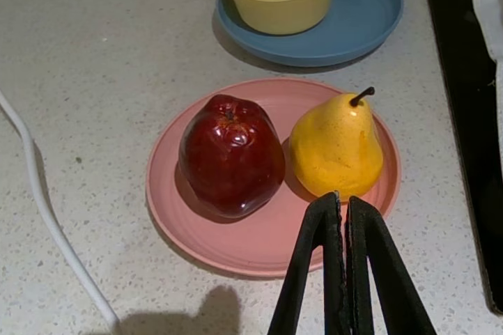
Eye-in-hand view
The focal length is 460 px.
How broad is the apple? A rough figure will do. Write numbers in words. seven centimetres
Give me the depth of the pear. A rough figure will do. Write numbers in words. thirty-two centimetres
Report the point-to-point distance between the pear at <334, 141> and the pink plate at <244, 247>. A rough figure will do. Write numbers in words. eleven centimetres
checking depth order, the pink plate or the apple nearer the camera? the apple
